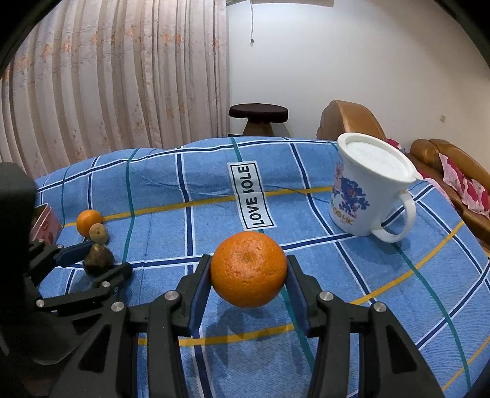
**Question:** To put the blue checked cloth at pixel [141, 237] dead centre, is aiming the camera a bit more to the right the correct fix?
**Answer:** No

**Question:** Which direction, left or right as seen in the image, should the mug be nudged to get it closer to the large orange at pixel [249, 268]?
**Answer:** Left

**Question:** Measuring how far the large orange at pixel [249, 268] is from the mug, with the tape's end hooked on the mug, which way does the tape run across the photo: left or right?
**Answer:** Left

